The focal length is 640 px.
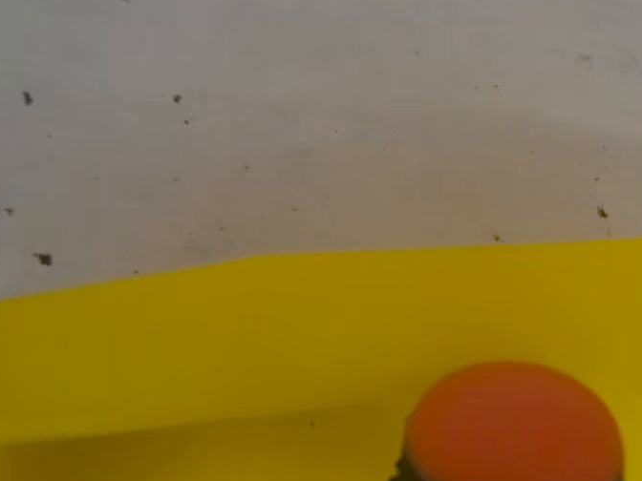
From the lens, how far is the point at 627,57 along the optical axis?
0.165 meters

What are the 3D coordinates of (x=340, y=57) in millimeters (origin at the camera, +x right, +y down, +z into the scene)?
(6, -39, 156)

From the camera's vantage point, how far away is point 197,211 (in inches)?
5.90

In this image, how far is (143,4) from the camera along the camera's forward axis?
15.3cm

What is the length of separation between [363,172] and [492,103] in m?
0.037

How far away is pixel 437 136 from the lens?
0.157 metres

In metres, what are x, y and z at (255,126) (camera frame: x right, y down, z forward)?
(-0.012, -0.023, 0.153)

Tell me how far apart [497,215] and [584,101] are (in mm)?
38

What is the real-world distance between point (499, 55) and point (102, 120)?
0.294 ft

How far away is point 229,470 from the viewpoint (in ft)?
0.473

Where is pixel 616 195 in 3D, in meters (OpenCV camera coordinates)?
(0.079, -0.012, 0.161)

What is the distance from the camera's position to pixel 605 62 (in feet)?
0.539

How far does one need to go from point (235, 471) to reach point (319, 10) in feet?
0.320

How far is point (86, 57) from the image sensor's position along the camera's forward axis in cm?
15.1

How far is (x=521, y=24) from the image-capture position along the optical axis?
0.162 meters

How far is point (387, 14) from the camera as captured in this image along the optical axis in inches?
6.25
